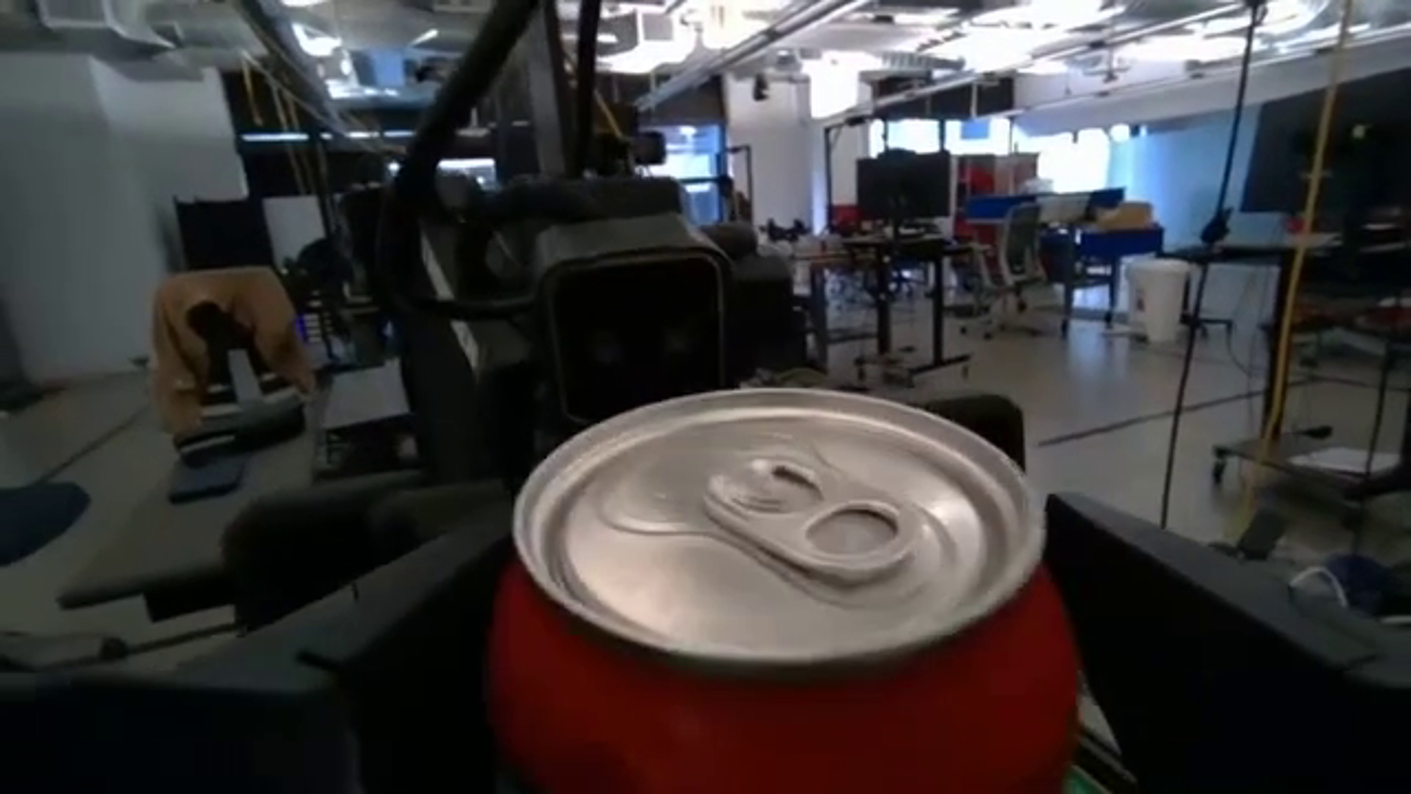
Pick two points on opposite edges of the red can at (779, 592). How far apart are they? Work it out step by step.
Physical span ≈ 6.2 cm
Opposite edges: (501, 592), (1054, 592)
Span in pixels = 1054 - 501 = 553 px
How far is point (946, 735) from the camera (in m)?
0.07
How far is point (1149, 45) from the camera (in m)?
5.35
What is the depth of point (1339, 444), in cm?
295.6
